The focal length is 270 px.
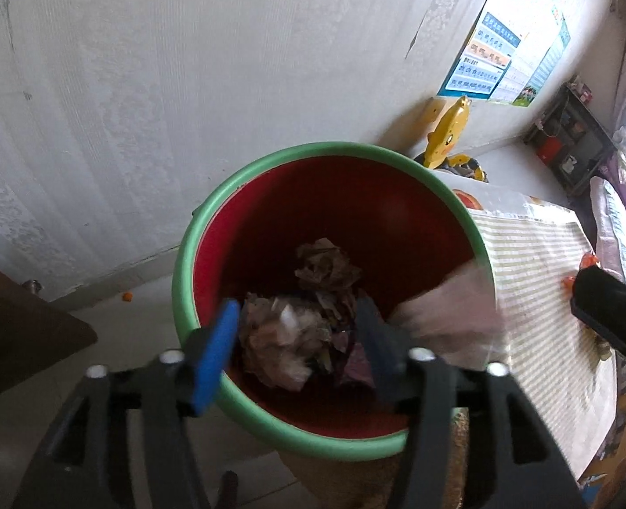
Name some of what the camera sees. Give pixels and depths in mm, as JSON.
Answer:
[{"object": "bin", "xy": [195, 263], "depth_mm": 158}]

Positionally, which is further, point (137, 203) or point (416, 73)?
point (416, 73)

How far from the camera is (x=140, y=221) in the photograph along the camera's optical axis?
0.415 meters

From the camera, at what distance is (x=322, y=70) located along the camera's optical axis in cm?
34.8

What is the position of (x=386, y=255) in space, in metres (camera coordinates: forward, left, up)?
(0.307, -0.086, -0.002)

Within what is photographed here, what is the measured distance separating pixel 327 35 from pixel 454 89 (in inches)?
18.94

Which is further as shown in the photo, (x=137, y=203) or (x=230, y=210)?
(x=137, y=203)

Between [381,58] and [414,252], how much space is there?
35.5 centimetres

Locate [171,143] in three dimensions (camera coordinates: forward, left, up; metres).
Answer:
(0.323, 0.200, 0.156)

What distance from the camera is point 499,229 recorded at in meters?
0.281

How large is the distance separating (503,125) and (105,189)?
5.463 feet

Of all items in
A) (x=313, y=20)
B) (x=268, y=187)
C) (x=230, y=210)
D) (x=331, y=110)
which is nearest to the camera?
(x=230, y=210)

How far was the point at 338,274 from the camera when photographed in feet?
1.023

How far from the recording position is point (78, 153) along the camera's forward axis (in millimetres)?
233

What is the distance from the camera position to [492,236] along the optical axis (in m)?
0.267

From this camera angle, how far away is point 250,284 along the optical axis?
321mm

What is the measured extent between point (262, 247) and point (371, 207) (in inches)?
4.90

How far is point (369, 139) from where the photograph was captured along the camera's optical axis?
0.592m
